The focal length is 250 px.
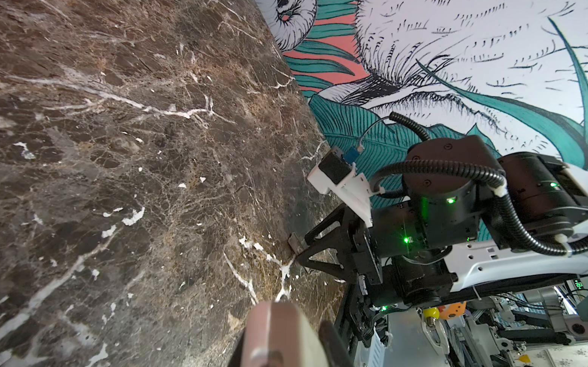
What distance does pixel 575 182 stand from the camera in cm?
25.1

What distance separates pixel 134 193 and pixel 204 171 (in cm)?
8.4

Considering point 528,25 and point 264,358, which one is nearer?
point 264,358

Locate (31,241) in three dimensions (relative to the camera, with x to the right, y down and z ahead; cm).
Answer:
(-15.8, 3.3, 14.8)

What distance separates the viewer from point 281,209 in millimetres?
379

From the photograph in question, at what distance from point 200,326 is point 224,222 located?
0.100 meters

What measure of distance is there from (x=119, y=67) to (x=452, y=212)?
336 millimetres

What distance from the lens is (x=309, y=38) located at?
0.709 m

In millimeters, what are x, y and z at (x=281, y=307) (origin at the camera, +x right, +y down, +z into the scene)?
(-3, 32, 69)

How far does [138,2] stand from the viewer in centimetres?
30.8

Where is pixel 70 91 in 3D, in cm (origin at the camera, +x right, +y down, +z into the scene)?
(-18.0, -6.9, 20.1)

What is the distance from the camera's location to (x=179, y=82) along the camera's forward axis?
311mm

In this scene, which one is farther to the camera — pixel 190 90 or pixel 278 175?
pixel 278 175

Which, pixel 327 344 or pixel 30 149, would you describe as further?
pixel 30 149

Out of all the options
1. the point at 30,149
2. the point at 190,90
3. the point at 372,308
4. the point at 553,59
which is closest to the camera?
the point at 30,149

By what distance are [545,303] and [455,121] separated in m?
0.494

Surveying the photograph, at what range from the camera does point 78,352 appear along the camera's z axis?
0.145 meters

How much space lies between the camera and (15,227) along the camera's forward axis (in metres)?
0.145

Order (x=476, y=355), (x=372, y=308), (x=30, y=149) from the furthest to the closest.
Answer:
(x=476, y=355) → (x=372, y=308) → (x=30, y=149)

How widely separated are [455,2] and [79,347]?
79.4 centimetres

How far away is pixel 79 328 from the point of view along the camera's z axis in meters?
0.150

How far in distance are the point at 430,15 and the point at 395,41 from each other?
8.2 centimetres

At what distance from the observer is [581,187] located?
24.8 centimetres
